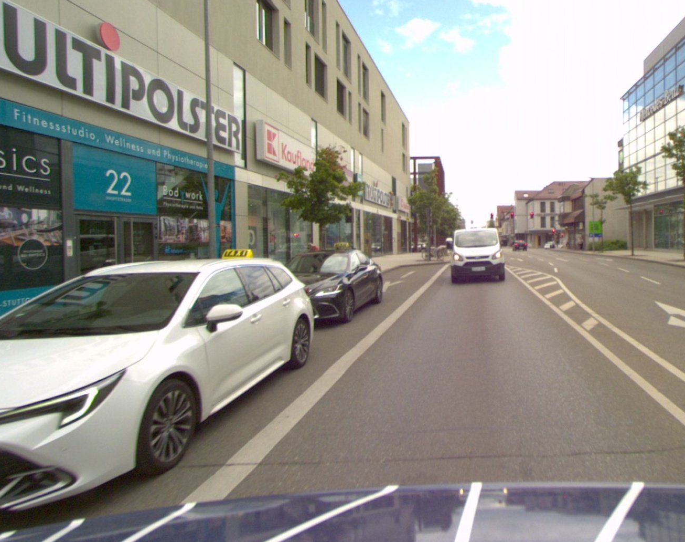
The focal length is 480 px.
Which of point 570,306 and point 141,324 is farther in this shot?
point 570,306

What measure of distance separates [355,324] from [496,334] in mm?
3261

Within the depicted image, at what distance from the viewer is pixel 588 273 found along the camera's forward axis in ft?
64.1

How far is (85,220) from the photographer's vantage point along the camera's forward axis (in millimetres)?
12373

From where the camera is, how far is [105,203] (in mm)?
12909

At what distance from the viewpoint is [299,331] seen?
669cm

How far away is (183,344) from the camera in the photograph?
4354mm

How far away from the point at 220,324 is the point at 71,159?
8.61 meters

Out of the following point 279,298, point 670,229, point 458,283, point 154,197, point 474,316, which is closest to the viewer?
point 279,298

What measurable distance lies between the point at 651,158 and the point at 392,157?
81.2ft

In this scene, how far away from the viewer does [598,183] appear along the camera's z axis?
52195 millimetres

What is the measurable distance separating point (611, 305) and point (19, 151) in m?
12.5

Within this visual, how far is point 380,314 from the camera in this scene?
37.3ft

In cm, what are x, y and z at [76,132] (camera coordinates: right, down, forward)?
(-532, -299, 1201)

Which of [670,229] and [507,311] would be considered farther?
[670,229]

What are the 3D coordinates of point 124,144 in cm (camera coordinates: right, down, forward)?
(-494, -310, 1332)

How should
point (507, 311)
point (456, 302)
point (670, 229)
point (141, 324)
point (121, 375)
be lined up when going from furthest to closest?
point (670, 229) → point (456, 302) → point (507, 311) → point (141, 324) → point (121, 375)

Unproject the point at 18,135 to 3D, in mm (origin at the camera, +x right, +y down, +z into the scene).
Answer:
(-5689, -2566, 10822)

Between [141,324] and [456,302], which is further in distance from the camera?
[456,302]

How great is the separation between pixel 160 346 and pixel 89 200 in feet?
31.1

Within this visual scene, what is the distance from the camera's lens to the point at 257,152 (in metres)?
19.6

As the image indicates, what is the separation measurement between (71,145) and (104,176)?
1096 millimetres

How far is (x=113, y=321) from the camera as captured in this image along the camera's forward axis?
218 inches
